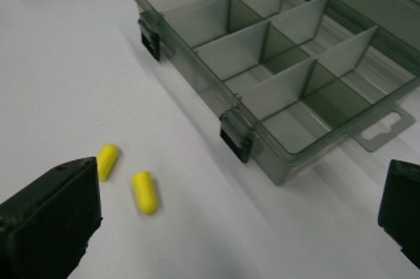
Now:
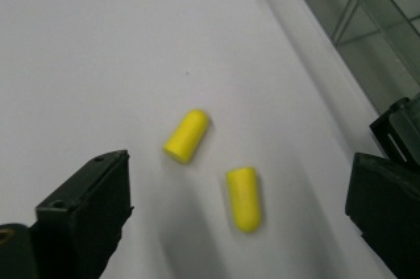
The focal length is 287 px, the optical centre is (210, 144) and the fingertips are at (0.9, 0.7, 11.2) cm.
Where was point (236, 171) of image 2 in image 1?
[136, 174]
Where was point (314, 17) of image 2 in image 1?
[183, 78]
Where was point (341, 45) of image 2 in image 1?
[200, 93]
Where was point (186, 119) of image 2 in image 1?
[101, 150]
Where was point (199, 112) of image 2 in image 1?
[109, 144]
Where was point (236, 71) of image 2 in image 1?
[135, 117]
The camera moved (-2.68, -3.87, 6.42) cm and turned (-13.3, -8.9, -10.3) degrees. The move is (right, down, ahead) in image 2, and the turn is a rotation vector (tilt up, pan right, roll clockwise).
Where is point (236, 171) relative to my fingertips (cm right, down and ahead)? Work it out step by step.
Same point in image 1: (136, 174)
Lens distortion: small
Without the rotation = (136, 174) rotated by (13.3, 8.9, 10.3) degrees = (184, 98)
Shift in y = 98 - 171 = -73 px
Pixels from centre = 98 - 144 = -46 px
Depth = (focal length * move down - pixels from centre * move ahead) / shift = (287 * (-3.87) - (-46) * 6.42) / (-73) = (-1110.69 - (-295.32)) / (-73) = -815.37 / (-73) = 11.2 cm
Right of the camera = (x - centre x) * depth / focal length = (236 - 210) * 11.2 / 287 = 1.0 cm
Down from the camera = (y - centre y) * depth / focal length = (171 - 144) * 11.2 / 287 = 1.1 cm
Offset = (right, down, depth) - fingertips = (1.0, 1.1, 11.2) - (0.9, 0.7, 11.2) = (0.1, 0.4, 0.0) cm
Is that point where the fingertips would close? yes
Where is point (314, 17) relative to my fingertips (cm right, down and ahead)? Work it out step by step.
Same point in image 1: (183, 78)
Lens distortion: small
Without the rotation = (183, 78) rotated by (13.3, 8.9, 10.3) degrees = (247, 3)
Shift in x = 247 - 314 = -67 px
Pixels from centre = 247 - 210 = 37 px
Depth = (focal length * move right - pixels from centre * move ahead) / shift = (287 * (-2.68) - 37 * 6.42) / (-67) = (-769.16 - 237.54) / (-67) = -1006.7 / (-67) = 15.0 cm
Right of the camera = (x - centre x) * depth / focal length = (314 - 210) * 15.0 / 287 = 5.4 cm
Down from the camera = (y - centre y) * depth / focal length = (17 - 144) * 15.0 / 287 = -6.6 cm
Offset = (right, down, depth) - fingertips = (5.4, -6.6, 15.0) - (0.9, 0.7, 11.2) = (4.5, -7.3, 3.8) cm
Is that point where the fingertips would close? no
